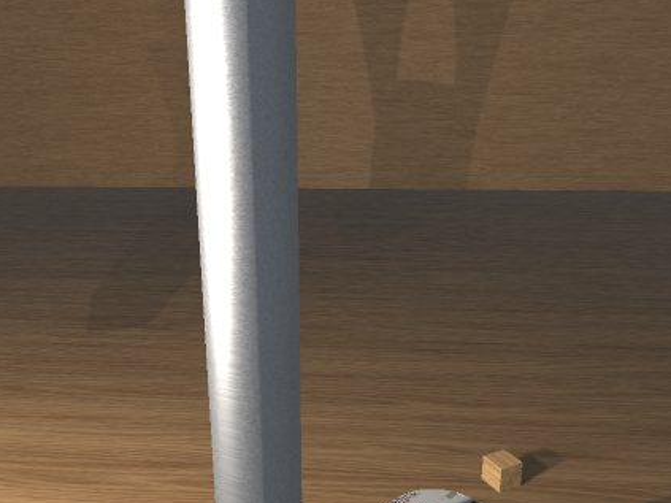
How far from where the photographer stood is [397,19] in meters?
2.766

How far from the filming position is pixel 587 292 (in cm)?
136.6

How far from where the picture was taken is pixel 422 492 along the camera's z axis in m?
0.447

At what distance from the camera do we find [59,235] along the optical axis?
195.5 cm

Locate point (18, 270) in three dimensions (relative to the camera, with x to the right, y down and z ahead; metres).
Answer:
(-0.789, 0.047, 1.553)

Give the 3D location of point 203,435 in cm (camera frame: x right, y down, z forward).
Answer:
(-16.6, 23.2, 77.8)

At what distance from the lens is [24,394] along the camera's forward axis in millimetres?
890

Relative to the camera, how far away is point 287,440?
30.1 centimetres

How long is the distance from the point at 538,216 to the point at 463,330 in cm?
123.4

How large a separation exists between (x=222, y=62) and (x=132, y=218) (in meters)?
2.101

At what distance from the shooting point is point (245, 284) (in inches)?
10.79

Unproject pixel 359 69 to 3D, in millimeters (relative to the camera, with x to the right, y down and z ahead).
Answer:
(103, -796, 2825)

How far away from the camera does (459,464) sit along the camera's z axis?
2.352 feet

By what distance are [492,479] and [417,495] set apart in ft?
0.866

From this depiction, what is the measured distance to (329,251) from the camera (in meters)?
1.742
